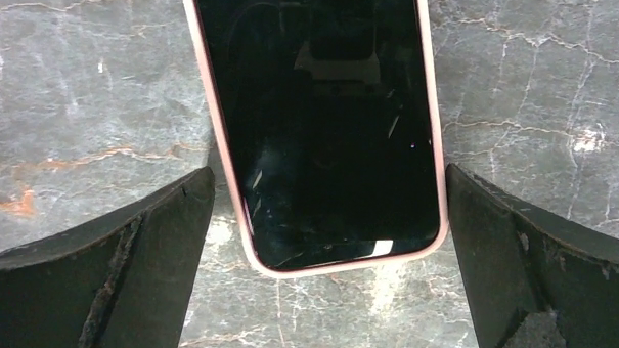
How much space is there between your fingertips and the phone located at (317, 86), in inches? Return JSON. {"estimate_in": 1.4}
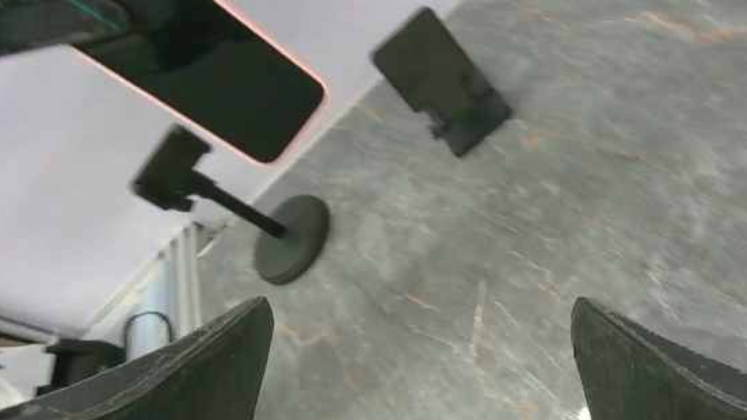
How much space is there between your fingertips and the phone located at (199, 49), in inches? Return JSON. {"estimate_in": 9.8}
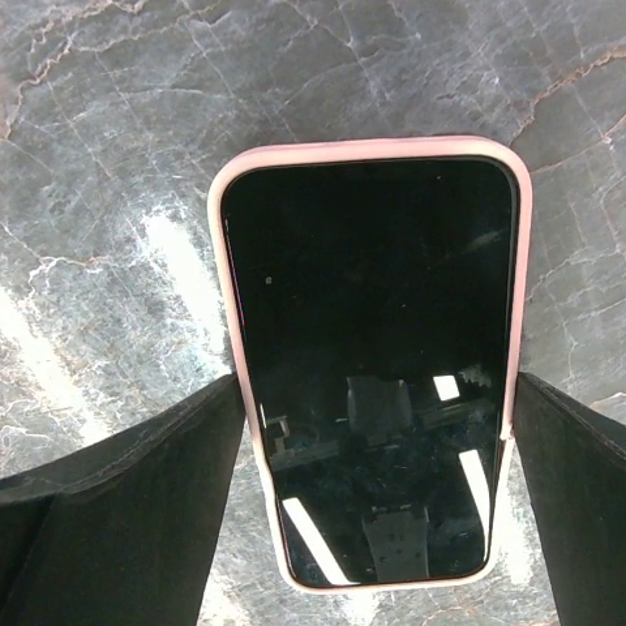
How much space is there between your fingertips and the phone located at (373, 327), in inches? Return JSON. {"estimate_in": 0.9}
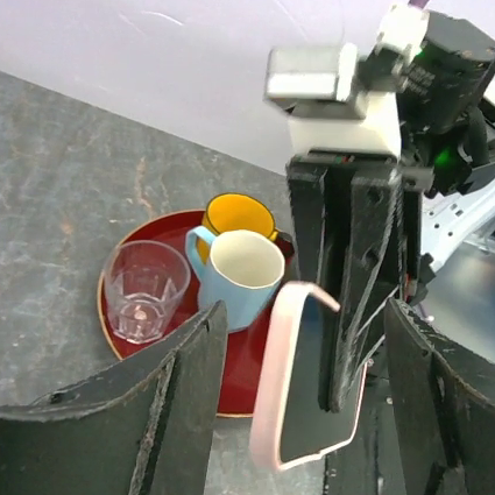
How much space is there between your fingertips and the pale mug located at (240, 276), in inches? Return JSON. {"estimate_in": 13.2}
